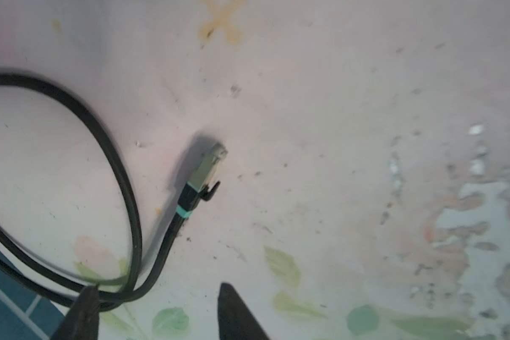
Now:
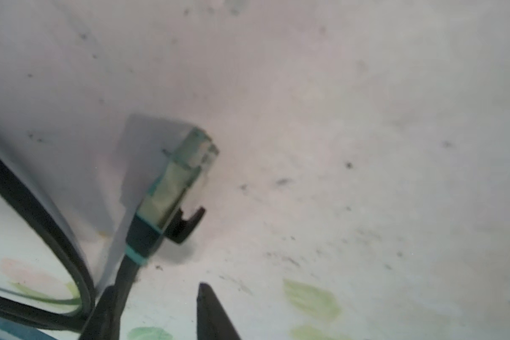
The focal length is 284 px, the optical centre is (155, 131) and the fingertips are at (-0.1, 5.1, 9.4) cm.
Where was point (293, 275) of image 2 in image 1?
[268, 241]
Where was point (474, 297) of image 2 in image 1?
[366, 255]
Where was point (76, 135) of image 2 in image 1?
[160, 144]
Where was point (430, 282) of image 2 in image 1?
[341, 243]
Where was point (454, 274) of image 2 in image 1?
[349, 236]
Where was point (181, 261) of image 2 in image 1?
[203, 232]
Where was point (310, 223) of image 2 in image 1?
[273, 200]
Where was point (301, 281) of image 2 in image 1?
[274, 247]
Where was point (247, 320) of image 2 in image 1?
[246, 291]
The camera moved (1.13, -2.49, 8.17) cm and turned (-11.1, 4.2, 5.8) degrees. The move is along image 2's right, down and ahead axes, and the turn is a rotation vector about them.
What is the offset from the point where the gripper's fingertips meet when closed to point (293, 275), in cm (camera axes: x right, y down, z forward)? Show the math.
Match in image 1: (268, 241)
Lens distortion: small
Without the rotation = (268, 241) rotated by (11.1, -4.2, -5.8) degrees = (247, 170)
Disparity in y = 170 - 275 = -105 px
Pixels from centre = 170 - 131 = 39 px
Depth = (focal length * move down - pixels from centre * move ahead) / disparity = (284 * (-2.49) - 39 * 8.17) / (-105) = (-707.16 - 318.63) / (-105) = -1025.79 / (-105) = 9.8 cm
Right of the camera ~ 4.8 cm
Down from the camera ~ 4.6 cm
Offset = (right, down, depth) - fingertips = (4.8, 4.6, 9.8) - (-0.1, 5.1, 9.4) = (4.9, -0.5, 0.4) cm
If I closed now, would that point be between the fingertips? maybe
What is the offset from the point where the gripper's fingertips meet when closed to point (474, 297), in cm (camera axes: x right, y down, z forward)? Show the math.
Match in image 1: (366, 255)
Lens distortion: small
Without the rotation = (366, 255) rotated by (11.1, -4.2, -5.8) degrees = (333, 171)
Disparity in x = 333 - 474 = -141 px
Pixels from centre = 333 - 155 = 178 px
Depth = (focal length * move right - pixels from centre * move ahead) / disparity = (284 * 1.13 - 178 * 8.17) / (-141) = (320.92 - 1454.26) / (-141) = -1133.34 / (-141) = 8.0 cm
Right of the camera ~ 9.1 cm
Down from the camera ~ 4.4 cm
Offset = (right, down, depth) - fingertips = (9.1, 4.4, 8.0) - (-0.1, 5.1, 9.4) = (9.2, -0.7, -1.4) cm
If I closed now, would that point be between the fingertips? no
